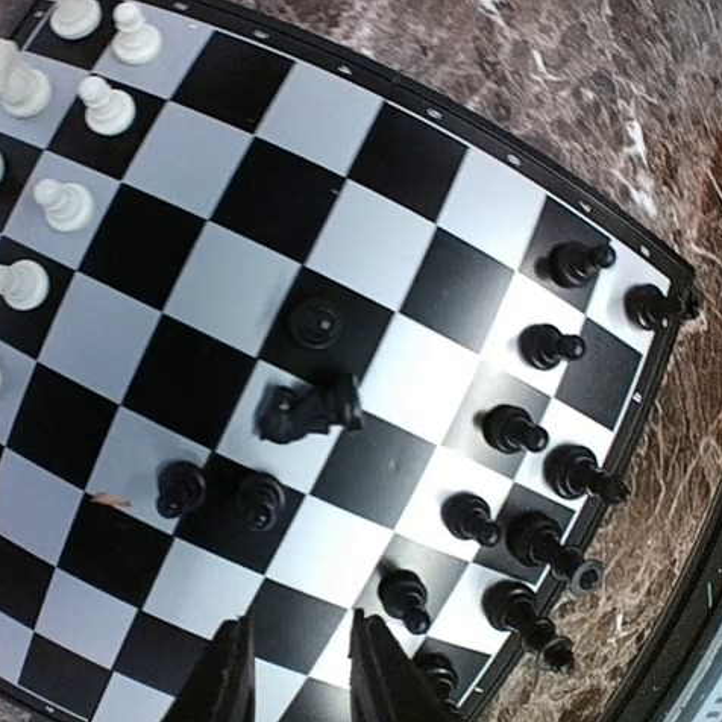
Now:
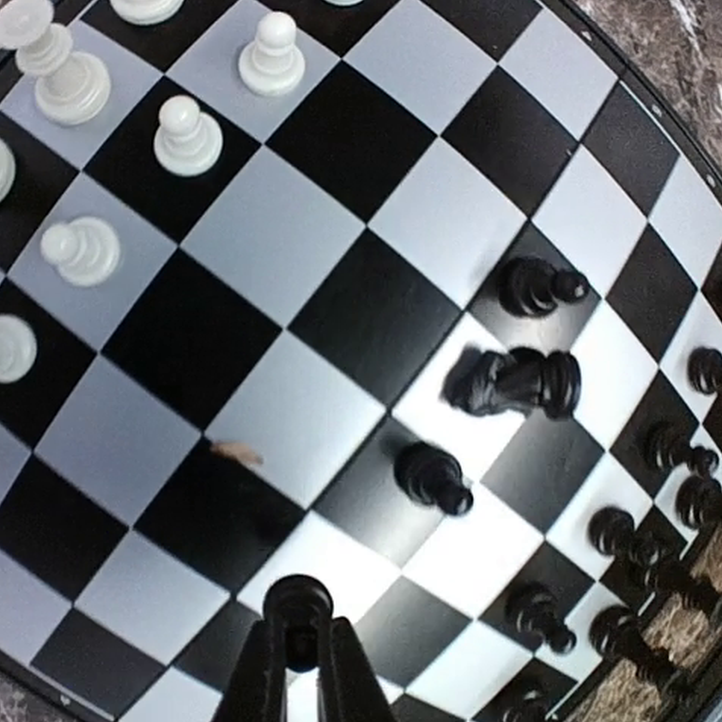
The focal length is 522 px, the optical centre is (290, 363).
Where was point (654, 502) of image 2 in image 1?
[515, 481]
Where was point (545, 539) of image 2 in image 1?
[394, 532]
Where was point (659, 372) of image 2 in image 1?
[481, 362]
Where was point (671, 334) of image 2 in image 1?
[488, 323]
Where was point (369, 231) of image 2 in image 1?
[165, 316]
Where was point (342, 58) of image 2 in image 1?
[121, 181]
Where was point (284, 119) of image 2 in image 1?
[87, 246]
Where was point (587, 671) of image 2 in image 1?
[496, 645]
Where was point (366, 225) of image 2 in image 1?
[161, 312]
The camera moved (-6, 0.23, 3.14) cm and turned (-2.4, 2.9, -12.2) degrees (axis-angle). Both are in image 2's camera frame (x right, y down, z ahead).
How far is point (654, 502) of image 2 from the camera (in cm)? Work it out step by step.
Same point in image 1: (515, 481)
Lens distortion: too large to triangulate
Depth by eye: about 13.7 cm
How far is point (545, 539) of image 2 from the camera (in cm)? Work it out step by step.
Same point in image 1: (394, 532)
Lens distortion: too large to triangulate
Depth by eye: about 13.4 cm
